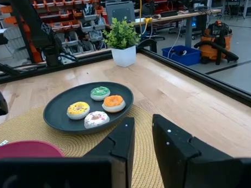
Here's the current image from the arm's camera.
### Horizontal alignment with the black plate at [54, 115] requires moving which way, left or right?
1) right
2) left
2

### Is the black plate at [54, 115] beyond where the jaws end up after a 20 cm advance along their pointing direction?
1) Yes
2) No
1

